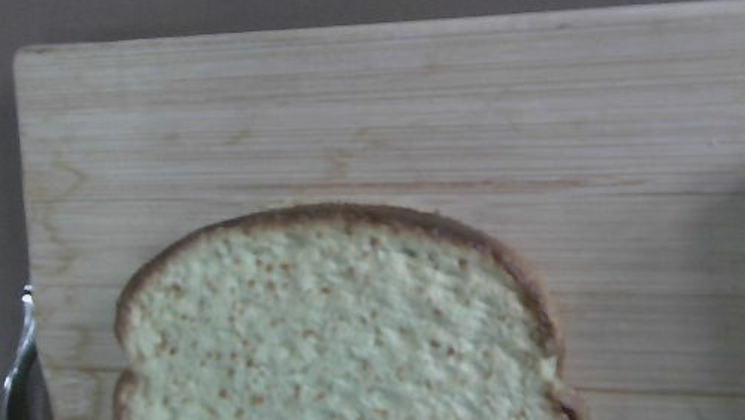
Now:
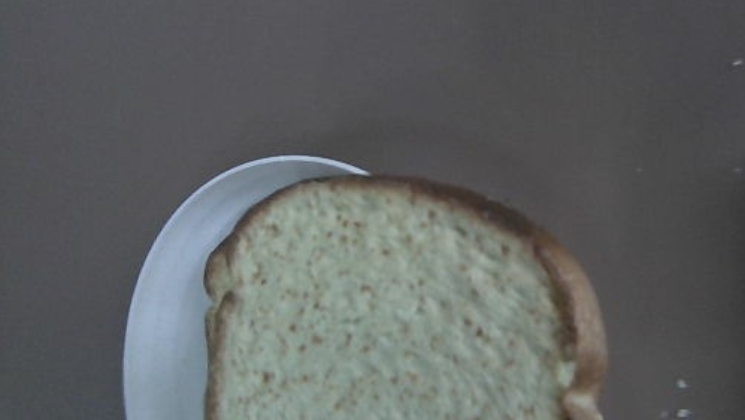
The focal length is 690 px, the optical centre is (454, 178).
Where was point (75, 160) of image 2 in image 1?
out of view
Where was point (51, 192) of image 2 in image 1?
out of view
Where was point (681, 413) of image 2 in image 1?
out of view
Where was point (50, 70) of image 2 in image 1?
out of view
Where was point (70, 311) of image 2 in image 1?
out of view
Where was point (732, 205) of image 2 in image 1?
out of view
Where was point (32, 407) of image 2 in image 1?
out of view
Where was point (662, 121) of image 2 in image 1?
out of view
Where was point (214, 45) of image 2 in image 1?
out of view
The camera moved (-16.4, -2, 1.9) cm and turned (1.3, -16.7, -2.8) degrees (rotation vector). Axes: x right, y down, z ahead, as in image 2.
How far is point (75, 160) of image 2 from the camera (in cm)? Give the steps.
In image 1: out of view, so can't triangulate
Depth by eye ≈ 37.3 cm
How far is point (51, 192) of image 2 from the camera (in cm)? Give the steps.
In image 1: out of view, so can't triangulate
Depth by eye ≈ 38.3 cm
